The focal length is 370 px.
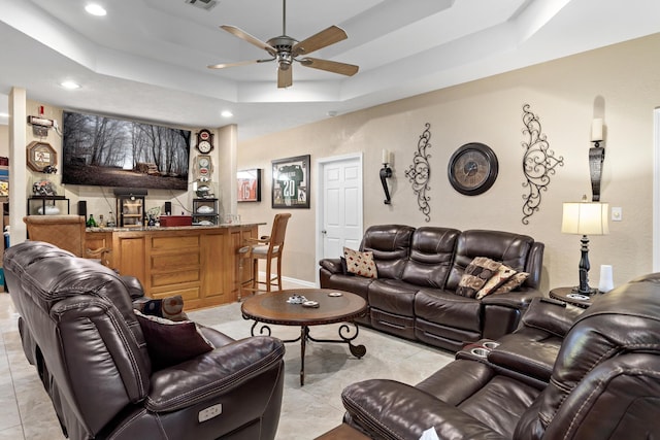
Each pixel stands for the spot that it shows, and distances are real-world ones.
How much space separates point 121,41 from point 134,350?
3.58 metres

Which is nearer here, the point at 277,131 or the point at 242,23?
the point at 242,23

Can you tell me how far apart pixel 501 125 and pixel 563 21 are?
127 centimetres

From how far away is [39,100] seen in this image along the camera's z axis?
4.64 metres

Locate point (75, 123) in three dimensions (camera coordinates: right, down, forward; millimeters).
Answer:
(-3387, -1292, 4934)

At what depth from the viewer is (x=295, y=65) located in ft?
14.2

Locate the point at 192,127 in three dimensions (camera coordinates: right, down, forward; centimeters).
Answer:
(-228, -153, 612)

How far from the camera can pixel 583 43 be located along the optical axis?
10.4 ft

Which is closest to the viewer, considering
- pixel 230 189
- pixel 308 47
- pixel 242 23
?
pixel 308 47

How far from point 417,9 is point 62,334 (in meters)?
3.44

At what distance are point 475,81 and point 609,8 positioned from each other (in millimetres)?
1567

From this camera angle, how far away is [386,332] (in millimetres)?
3801

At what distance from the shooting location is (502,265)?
3418 mm

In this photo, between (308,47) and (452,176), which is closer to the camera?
(308,47)

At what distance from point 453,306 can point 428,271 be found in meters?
0.81

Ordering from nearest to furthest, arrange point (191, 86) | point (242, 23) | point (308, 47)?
point (308, 47)
point (242, 23)
point (191, 86)

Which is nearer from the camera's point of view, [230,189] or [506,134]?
[506,134]

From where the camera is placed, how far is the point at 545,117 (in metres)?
3.63

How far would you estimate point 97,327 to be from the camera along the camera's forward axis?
4.08 feet

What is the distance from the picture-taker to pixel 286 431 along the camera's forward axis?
2.15 m

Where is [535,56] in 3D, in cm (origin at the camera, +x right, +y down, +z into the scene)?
(192, -153, 346)

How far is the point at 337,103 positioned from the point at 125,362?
430 centimetres

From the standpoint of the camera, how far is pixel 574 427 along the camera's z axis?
71 cm
